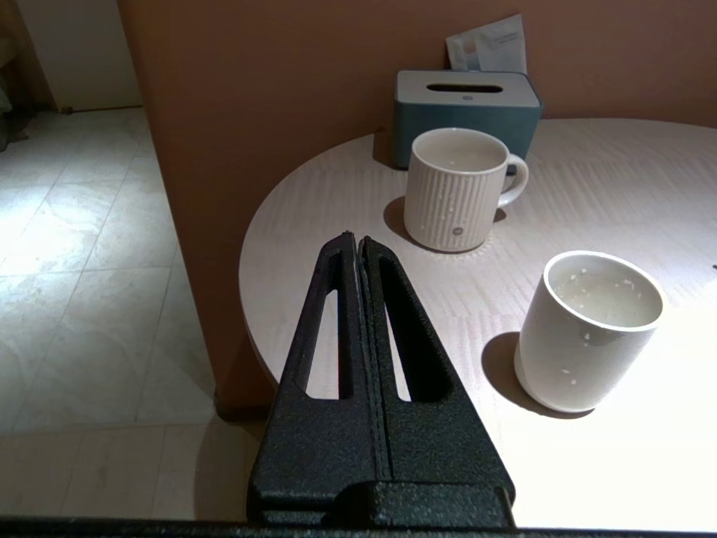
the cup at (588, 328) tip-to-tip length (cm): 12
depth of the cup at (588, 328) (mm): 294
